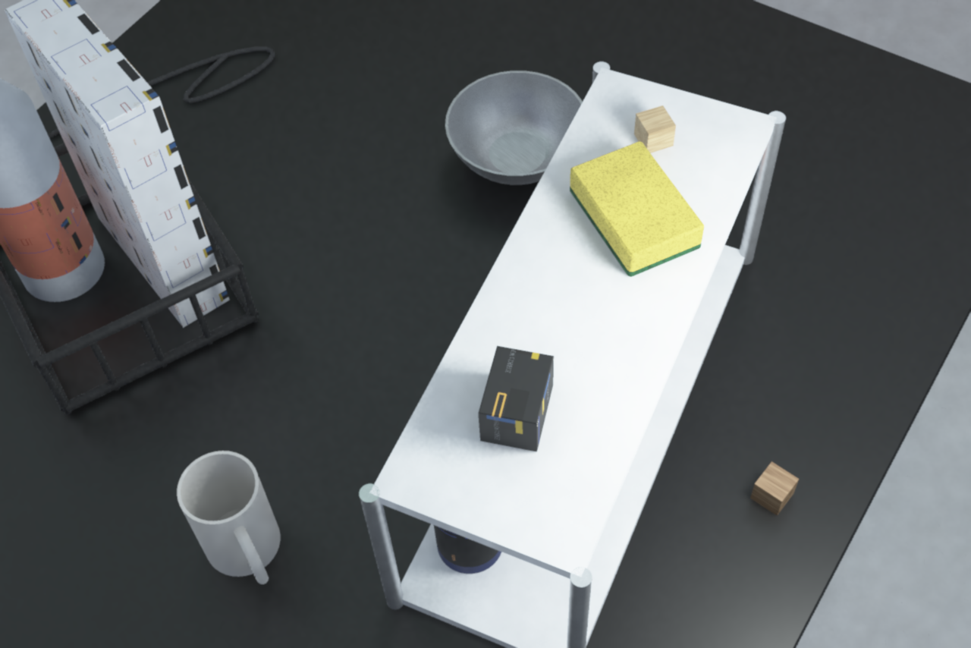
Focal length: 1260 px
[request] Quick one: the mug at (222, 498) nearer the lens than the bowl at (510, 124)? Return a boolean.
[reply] True
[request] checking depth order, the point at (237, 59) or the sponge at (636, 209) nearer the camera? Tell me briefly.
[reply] The sponge at (636, 209).
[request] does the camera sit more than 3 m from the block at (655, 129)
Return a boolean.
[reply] False
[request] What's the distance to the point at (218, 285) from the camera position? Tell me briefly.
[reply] Around 1.30 m.
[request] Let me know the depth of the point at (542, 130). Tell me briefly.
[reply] Close to 1.44 m.
